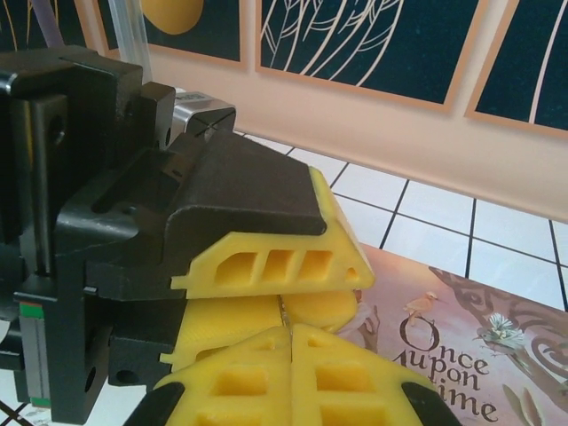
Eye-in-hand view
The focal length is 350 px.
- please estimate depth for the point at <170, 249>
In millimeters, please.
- Approximately 72 mm.
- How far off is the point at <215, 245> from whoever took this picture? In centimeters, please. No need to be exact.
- Somewhere near 8 cm.
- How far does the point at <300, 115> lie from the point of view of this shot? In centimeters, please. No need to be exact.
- I'd say 62 cm.
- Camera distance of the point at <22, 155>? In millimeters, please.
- 64 mm from the camera.
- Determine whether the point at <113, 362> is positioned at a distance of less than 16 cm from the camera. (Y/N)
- Y.
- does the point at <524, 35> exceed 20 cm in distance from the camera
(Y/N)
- Y.
